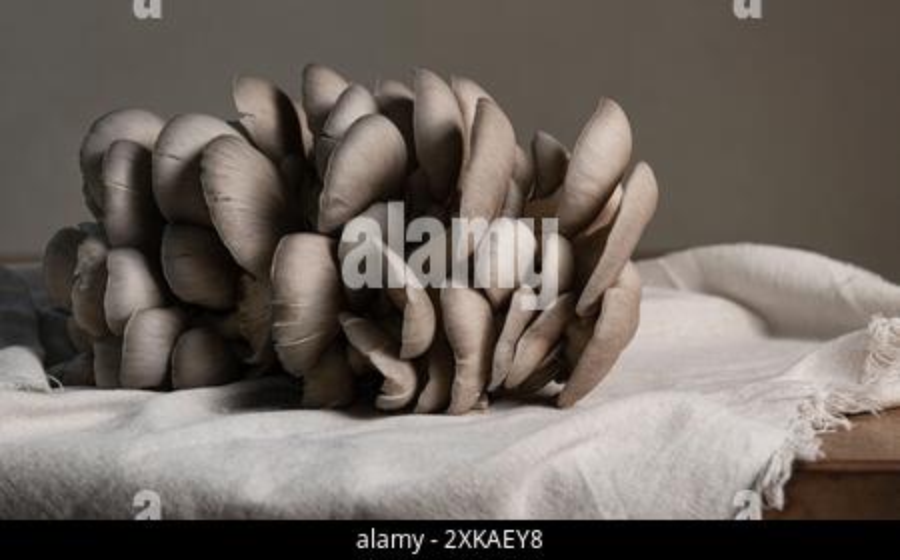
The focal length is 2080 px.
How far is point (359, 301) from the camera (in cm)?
68.0
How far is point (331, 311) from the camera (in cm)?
67.4
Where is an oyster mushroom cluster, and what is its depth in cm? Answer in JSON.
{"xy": [285, 251], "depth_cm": 66.7}
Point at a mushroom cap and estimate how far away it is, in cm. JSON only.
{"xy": [623, 237], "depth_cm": 67.2}
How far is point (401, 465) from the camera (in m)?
0.618
